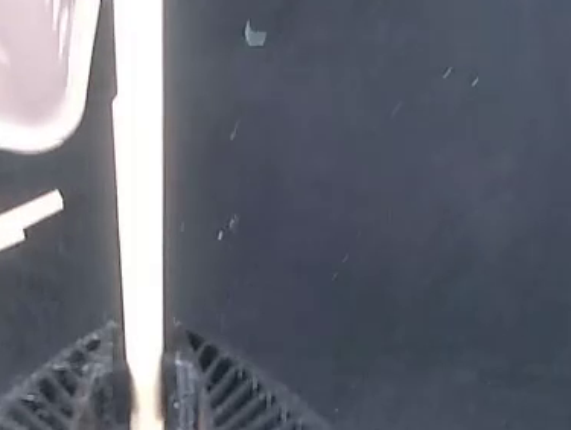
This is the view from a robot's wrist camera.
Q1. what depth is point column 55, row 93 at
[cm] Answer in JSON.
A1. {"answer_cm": 21.8}

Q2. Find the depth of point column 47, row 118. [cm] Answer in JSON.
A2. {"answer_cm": 22.3}

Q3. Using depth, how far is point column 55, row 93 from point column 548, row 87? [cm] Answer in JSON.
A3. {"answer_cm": 17.2}

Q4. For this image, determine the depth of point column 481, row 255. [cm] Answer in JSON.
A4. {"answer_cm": 24.9}

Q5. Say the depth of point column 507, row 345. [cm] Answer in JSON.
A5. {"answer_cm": 24.6}

